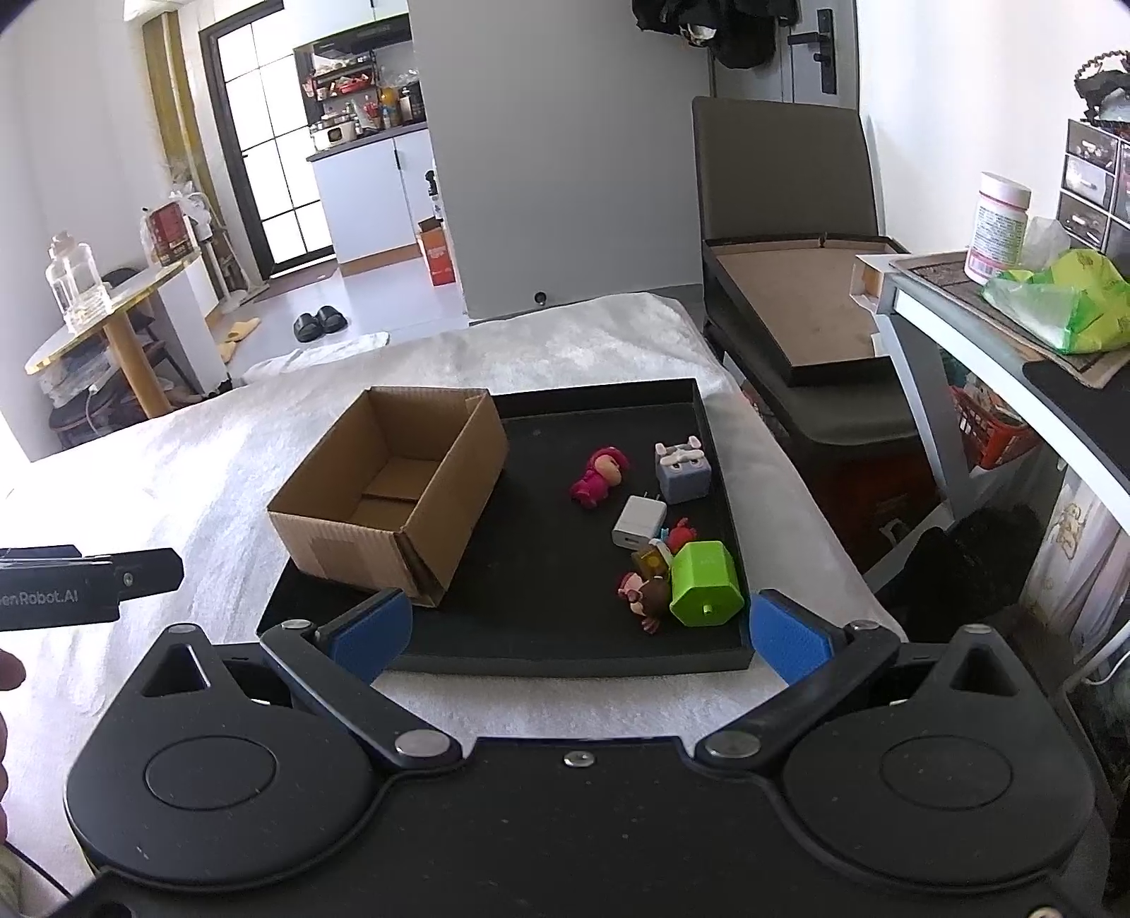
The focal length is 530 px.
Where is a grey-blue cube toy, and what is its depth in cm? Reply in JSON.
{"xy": [681, 472], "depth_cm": 45.5}
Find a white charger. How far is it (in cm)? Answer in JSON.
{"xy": [638, 524], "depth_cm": 44.0}
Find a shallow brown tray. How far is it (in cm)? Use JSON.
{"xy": [799, 312], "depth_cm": 70.4}
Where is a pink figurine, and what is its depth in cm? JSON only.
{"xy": [602, 475], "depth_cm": 48.0}
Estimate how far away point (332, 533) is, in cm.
36.6
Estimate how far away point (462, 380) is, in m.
0.70
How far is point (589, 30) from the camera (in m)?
1.14
